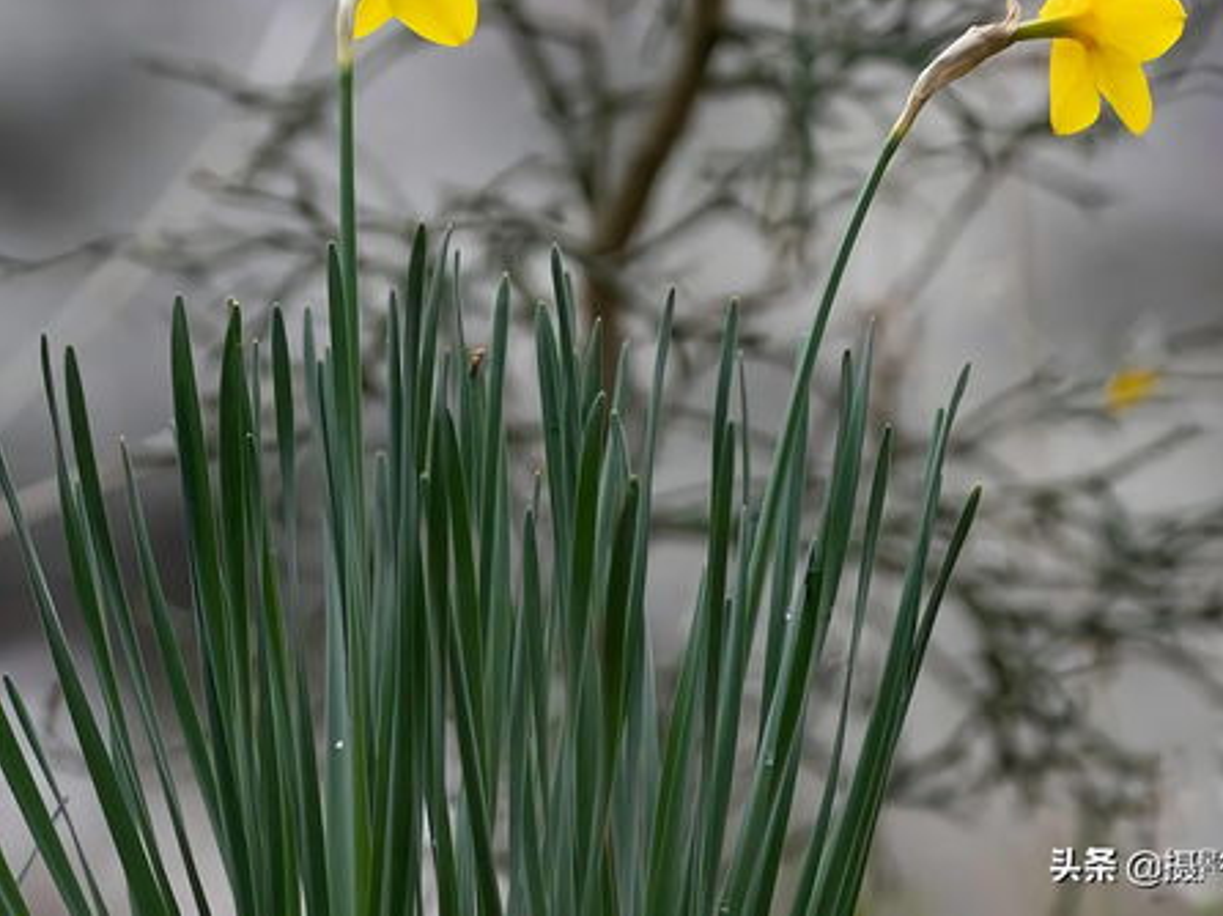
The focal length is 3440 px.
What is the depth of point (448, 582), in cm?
81.8
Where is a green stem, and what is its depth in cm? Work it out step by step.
Position in the image: (807, 379)
Opposite edges: (747, 637), (895, 133)
Apparent span = sqrt((895 - 747)^2 + (637 - 133)^2) = 525 px
Physical span ≈ 13.0 cm
Distance = focal length * physical span / apparent span = 3440 * 13.0 / 525 = 85.2 cm
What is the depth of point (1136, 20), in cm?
87.5
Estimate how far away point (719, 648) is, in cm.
82.6
